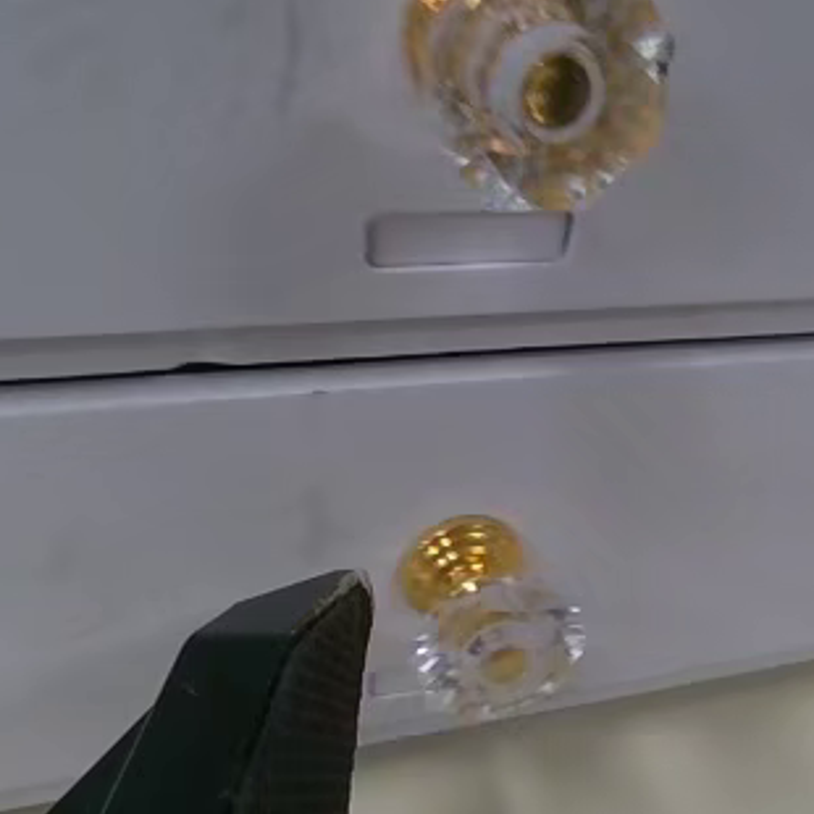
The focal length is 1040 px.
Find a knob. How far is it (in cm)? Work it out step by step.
Pixel: (536, 53)
Endpoints: (410, 74), (665, 74)
Size in the image = 665 − 410 = 255 px
Real size ≈ 2.2 cm
Distance from the camera = focal length × real size ÷ size in the image = 1040 × 2.2 ÷ 255 = 9.0 cm
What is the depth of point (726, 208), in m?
0.101
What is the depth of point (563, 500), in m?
0.118
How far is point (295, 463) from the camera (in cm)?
10.4
